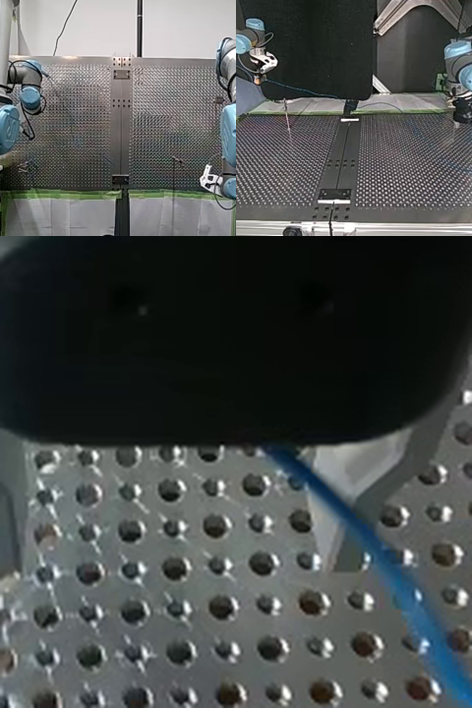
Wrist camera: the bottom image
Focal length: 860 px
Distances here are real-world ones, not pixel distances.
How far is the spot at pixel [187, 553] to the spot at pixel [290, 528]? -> 34 mm
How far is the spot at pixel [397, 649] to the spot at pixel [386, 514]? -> 47 mm
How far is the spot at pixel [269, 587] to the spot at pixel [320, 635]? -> 21 mm
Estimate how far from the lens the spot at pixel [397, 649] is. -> 270 mm
